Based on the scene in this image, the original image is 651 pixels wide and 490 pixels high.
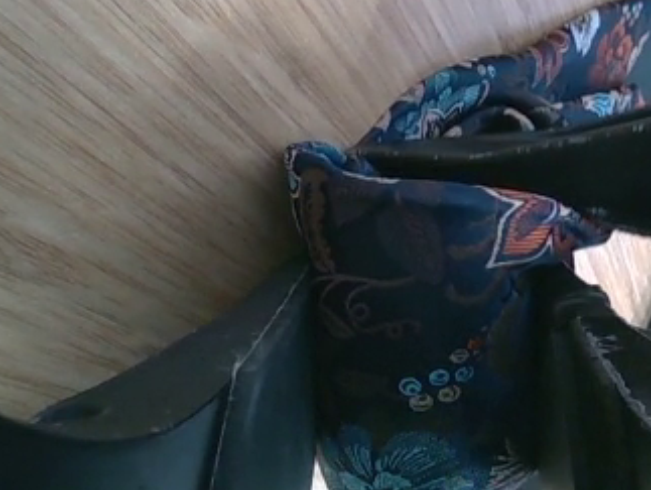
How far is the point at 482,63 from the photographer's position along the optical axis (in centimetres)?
17.7

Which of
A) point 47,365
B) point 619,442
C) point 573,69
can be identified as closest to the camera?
point 619,442

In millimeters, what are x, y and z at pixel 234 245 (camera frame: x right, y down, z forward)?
(-15, 0, 135)

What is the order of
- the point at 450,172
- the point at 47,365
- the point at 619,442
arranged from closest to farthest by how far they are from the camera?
the point at 619,442 < the point at 47,365 < the point at 450,172

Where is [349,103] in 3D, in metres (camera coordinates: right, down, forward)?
(0.005, -0.026, 0.147)

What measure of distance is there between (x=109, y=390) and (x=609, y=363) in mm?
55

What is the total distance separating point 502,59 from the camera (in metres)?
0.182

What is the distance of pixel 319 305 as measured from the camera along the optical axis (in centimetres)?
12.7

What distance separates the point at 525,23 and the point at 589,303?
0.358 ft

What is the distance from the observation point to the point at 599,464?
0.094m

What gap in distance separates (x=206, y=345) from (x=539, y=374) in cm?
5.9

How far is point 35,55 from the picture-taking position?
0.095 meters

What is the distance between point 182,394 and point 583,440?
5.2cm

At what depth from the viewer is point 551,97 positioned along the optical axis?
0.200 m

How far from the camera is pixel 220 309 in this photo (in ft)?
0.451

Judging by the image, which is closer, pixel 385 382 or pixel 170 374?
pixel 170 374

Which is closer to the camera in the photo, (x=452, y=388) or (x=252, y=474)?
(x=252, y=474)

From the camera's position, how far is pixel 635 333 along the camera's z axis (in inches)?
3.87

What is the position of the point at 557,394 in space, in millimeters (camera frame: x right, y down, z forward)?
(35, 22, 116)

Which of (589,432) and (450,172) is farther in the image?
(450,172)

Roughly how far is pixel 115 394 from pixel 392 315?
0.047 metres

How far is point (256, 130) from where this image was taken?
0.424 ft
